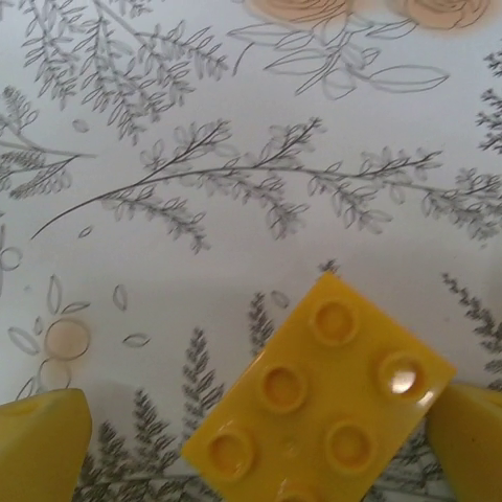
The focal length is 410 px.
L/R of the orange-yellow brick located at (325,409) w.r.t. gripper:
Right.
